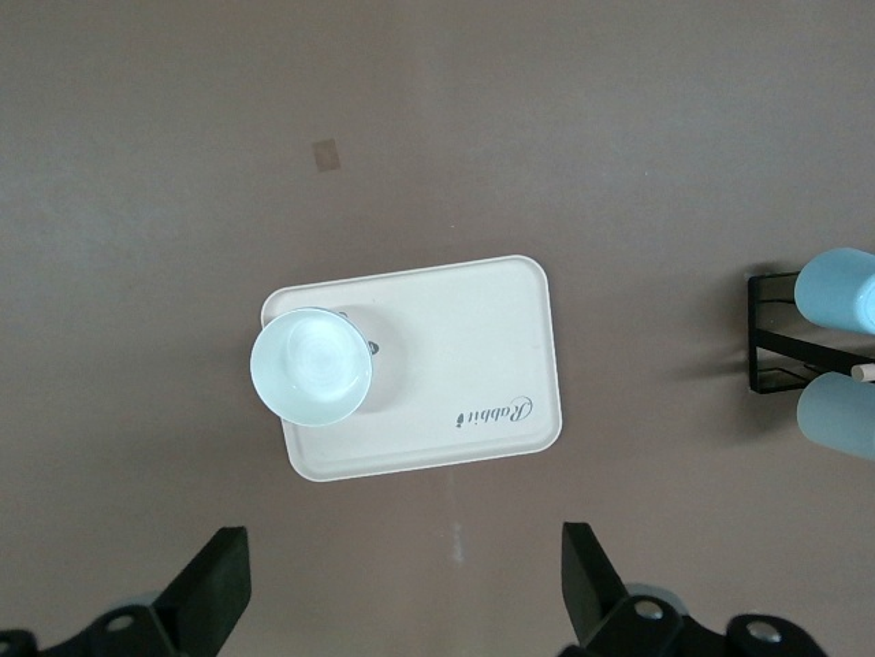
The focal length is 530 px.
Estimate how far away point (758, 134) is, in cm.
54.9
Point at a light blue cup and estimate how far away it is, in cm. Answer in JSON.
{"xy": [836, 286], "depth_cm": 45.2}
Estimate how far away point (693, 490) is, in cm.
61.6
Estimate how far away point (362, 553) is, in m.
0.622
